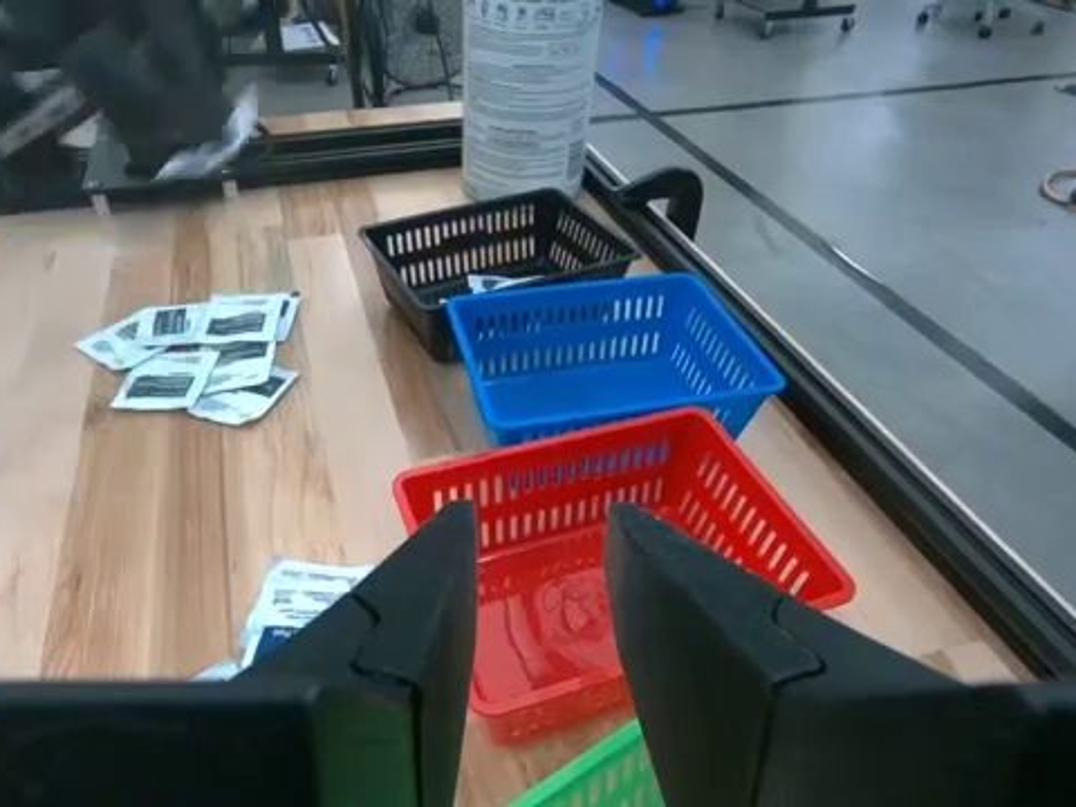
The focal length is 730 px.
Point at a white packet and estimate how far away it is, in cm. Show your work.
Position in the image: (167, 382)
Edges: (126, 379), (207, 379)
Size in pixels = 207 - 126 = 81 px
Real size ≈ 5.0 cm
Distance = focal length · real size / size in pixels = 730 · 5.0 / 81 = 45.1 cm
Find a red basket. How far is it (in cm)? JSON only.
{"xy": [664, 462], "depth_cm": 34.9}
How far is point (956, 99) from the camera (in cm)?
323.7
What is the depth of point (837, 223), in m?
2.369
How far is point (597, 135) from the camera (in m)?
2.920
